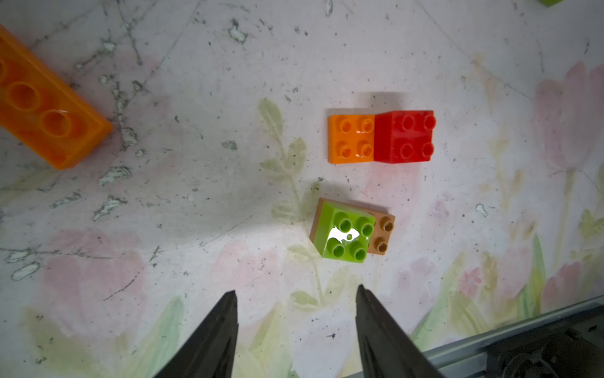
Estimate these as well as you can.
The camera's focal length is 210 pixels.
Would you agree or disagree that, from the camera's view, the brown lego at (384, 233) is not on the gripper's right? disagree
Suppose a sheet of paper hides the photo's right half. Would most of the red square lego at (403, 135) be hidden? yes
If a banner gradually covered the image from the bottom up, which of the brown lego at (384, 233) or the orange lego at (351, 138) would be hidden first? the brown lego
Which side should I shove the red square lego at (403, 135) from, left or right, so it slides out of the frame across the closer side edge? left
